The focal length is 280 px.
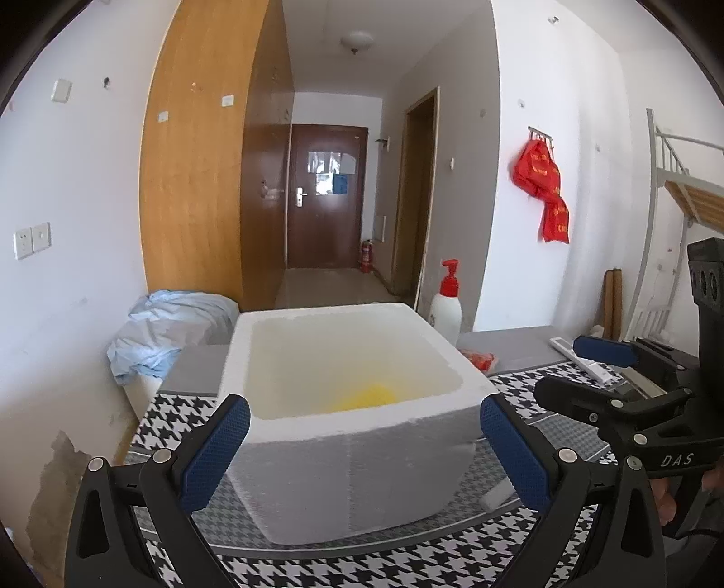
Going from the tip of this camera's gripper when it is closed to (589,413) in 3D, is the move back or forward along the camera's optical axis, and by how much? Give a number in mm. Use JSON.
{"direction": "back", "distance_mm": 37}

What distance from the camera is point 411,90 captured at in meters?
2.101

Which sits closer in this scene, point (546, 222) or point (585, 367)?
point (585, 367)

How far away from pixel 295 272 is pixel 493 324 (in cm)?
275.1

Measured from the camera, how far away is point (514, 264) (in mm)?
1416

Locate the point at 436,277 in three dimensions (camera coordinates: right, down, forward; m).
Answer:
(0.532, -0.276, 1.997)

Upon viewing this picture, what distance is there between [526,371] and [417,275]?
2.157 m

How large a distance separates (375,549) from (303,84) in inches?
155.18

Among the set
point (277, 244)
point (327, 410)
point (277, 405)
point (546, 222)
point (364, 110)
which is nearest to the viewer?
point (277, 405)

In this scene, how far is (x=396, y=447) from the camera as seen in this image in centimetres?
14.7

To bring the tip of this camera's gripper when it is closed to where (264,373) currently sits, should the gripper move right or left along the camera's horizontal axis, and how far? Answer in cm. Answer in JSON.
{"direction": "left", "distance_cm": 9.5}

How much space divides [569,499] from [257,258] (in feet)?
5.993

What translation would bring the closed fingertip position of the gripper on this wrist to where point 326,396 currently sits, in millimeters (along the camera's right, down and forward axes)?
(-42, 59, 177)

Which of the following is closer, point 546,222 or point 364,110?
point 546,222

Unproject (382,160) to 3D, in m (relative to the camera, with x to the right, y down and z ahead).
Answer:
(0.233, -2.011, 3.224)

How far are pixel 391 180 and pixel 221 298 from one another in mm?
2390

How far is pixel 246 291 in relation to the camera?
1400 millimetres

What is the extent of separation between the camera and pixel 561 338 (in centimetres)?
57.1

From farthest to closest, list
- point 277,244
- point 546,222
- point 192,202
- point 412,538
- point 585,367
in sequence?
point 277,244
point 546,222
point 192,202
point 585,367
point 412,538

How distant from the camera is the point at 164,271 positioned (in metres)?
1.177

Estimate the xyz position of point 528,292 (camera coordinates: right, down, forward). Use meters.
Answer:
(1.024, -0.140, 1.517)

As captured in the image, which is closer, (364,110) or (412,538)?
(412,538)

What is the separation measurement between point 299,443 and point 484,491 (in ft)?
0.807

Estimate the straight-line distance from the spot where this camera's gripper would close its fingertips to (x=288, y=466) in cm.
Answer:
6.3

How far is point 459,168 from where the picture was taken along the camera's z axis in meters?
1.554

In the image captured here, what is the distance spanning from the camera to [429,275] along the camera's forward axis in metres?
2.108

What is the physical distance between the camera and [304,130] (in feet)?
9.964
